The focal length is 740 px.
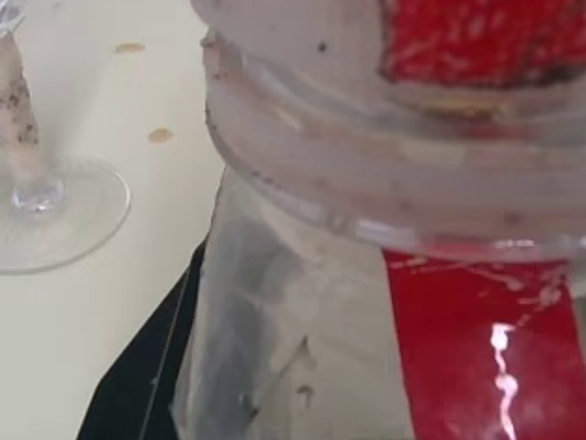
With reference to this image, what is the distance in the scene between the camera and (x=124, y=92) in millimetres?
370

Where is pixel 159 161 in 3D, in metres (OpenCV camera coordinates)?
(-0.057, -0.026, 0.325)

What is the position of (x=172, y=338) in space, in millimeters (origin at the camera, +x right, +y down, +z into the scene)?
(-11, 11, 74)

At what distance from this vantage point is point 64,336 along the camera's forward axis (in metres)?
0.261

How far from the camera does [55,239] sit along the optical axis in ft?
0.967

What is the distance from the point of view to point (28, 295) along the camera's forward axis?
10.87 inches

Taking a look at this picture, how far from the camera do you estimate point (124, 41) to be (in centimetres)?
40.9

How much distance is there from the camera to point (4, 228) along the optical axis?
0.303 meters

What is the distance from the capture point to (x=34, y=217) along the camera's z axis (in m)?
0.306

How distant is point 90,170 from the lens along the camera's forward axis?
0.324 m

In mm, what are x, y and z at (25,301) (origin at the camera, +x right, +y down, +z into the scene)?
(-94, 28, 274)

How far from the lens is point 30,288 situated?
10.96 inches
